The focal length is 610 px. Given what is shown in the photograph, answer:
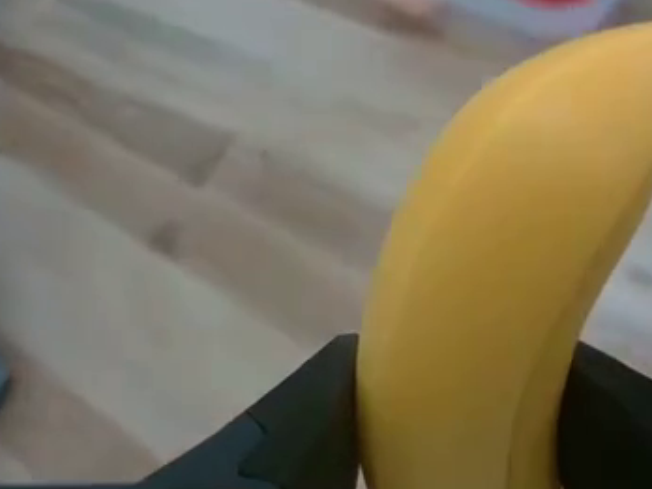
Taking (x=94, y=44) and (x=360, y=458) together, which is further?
(x=94, y=44)

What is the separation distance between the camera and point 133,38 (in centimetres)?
42.7

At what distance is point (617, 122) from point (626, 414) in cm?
3.6

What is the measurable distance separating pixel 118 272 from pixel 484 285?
1.045 feet

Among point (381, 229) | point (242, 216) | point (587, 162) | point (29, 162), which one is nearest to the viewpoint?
point (587, 162)

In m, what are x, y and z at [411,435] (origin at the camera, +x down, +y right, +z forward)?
(0.027, 0.012, 0.084)

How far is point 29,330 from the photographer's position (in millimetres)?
374

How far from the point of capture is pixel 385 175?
320 mm

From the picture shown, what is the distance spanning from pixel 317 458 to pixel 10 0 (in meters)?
0.527

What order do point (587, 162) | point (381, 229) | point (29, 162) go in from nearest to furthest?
point (587, 162), point (381, 229), point (29, 162)

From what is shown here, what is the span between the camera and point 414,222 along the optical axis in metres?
0.080

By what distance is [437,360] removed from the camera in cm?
8.1

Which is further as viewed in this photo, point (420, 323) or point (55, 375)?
point (55, 375)

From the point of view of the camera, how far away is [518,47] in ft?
1.031

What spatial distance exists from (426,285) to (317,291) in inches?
9.26

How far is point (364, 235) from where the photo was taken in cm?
31.3

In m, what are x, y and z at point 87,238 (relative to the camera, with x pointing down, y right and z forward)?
(-0.003, -0.142, 0.382)

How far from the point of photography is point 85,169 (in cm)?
40.2

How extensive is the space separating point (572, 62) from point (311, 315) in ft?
0.802

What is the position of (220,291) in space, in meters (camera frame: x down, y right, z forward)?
(0.025, -0.056, 0.334)

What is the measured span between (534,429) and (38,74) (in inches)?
17.96

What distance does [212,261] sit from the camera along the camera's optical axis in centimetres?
34.3

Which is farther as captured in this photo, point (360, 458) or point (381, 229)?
point (381, 229)
